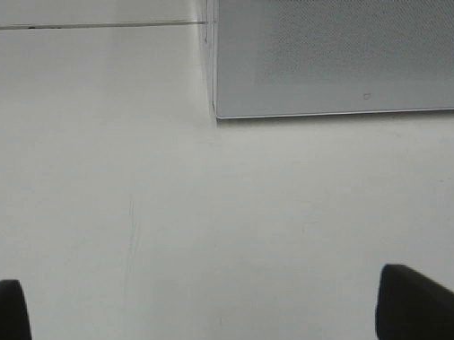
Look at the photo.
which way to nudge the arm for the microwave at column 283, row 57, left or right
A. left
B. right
B
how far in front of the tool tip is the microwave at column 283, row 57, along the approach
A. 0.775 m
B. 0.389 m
B
